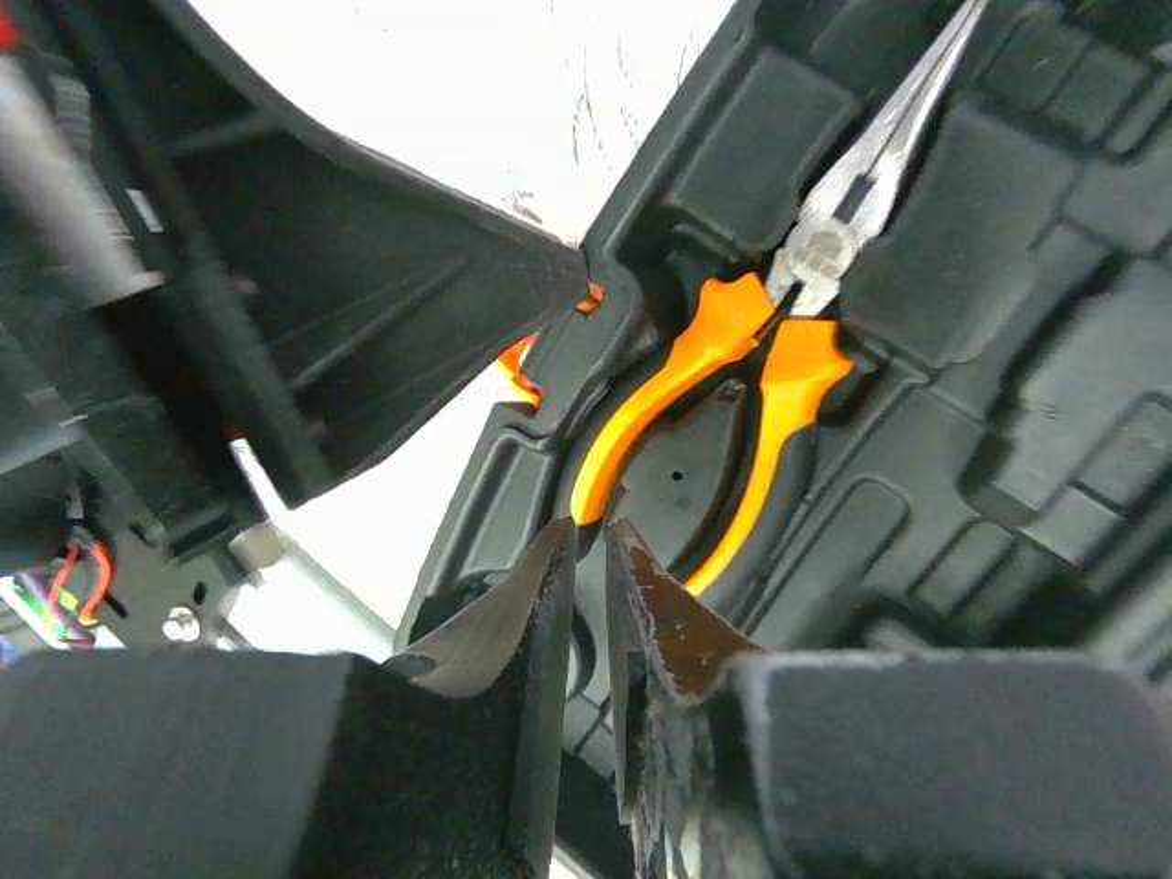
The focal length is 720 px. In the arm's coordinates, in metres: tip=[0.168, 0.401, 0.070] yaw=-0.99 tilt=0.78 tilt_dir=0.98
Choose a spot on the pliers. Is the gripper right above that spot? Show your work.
Pliers: pixel (848, 206)
Going straight down, the gripper lands at: (652, 491)
Gap right in the picture ≈ 0.047 m
Gap up in the picture ≈ 0.070 m
Picture right, in the arm's axes = (cos(yaw), sin(yaw)) = (cos(-0.99), sin(-0.99)) = (0.549, -0.836)
Picture up, in the arm's axes = (-sin(yaw), cos(yaw)) = (0.836, 0.549)
Move = gap right × picture right + gap up × picture up = 0.047 × (0.549, -0.836) + 0.070 × (0.836, 0.549) = (0.084, -0.001) m
Goal = tip + move = (0.168, 0.401) + (0.084, -0.001) = (0.252, 0.400) m
Length of the move = √(0.084² + (-0.001)²) = 0.084 m
Lined up (within 0.02 m)? 0.084 ≥ 0.02, so no
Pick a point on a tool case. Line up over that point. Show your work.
Tool case: pixel (986, 504)
Going straight down, the gripper lands at: (652, 491)
Gap right in the picture ≈ 0.080 m
Gap up in the picture ≈ 0.003 m
Picture right, in the arm's axes = (cos(yaw), sin(yaw)) = (cos(-0.99), sin(-0.99)) = (0.549, -0.836)
Picture up, in the arm's axes = (-sin(yaw), cos(yaw)) = (0.836, 0.549)
Move = gap right × picture right + gap up × picture up = 0.080 × (0.549, -0.836) + 0.003 × (0.836, 0.549) = (0.046, -0.065) m
Goal = tip + move = (0.168, 0.401) + (0.046, -0.065) = (0.214, 0.336) m
Length of the move = √(0.046² + (-0.065)²) = 0.080 m
Already lined up (within 0.02 m)? 0.080 ≥ 0.02, so no
